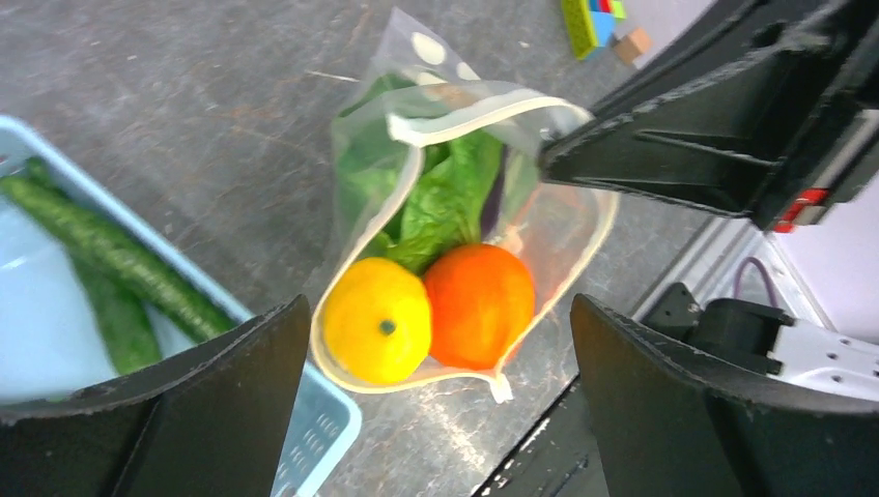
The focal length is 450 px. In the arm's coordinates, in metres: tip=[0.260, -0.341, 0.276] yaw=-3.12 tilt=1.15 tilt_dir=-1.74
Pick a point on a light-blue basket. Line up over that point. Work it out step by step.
Light-blue basket: pixel (324, 421)
Spot straight below the gripper: (379, 323)
Gap right in the image ≈ -0.006 m
Gap up in the image ≈ -0.064 m
Image right, in the arm's axes = (cos(yaw), sin(yaw)) = (cos(-3.12), sin(-3.12)) = (-1.000, -0.022)
Image up, in the arm's axes = (-sin(yaw), cos(yaw)) = (0.022, -1.000)
Move = gap right × image right + gap up × image up = -0.006 × (-1.000, -0.022) + (-0.064) × (0.022, -1.000) = (0.005, 0.064) m
Target = tip + move = (0.260, -0.341) + (0.005, 0.064) = (0.265, -0.277) m
Length of the move = √(0.005² + 0.064²) = 0.064 m
Lined up before moving (within 0.02 m)? 0.064 ≥ 0.02, so no
